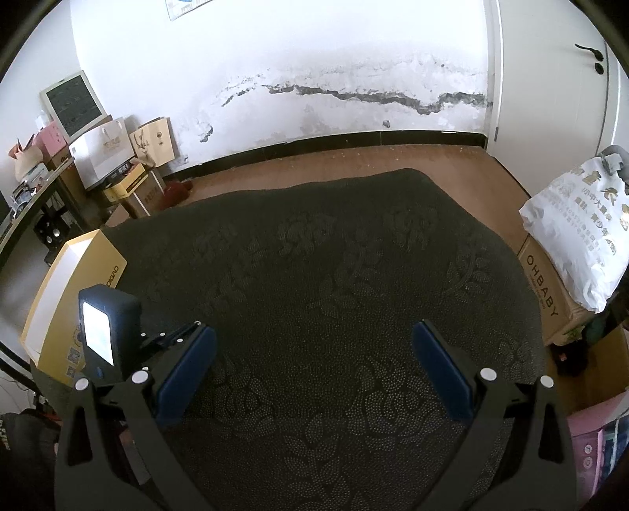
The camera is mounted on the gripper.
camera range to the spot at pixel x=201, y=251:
0.389m
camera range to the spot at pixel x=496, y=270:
0.265m
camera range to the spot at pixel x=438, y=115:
1.246m
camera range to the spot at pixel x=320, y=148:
1.507m
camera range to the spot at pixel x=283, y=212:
0.417m
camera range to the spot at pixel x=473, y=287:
0.258m
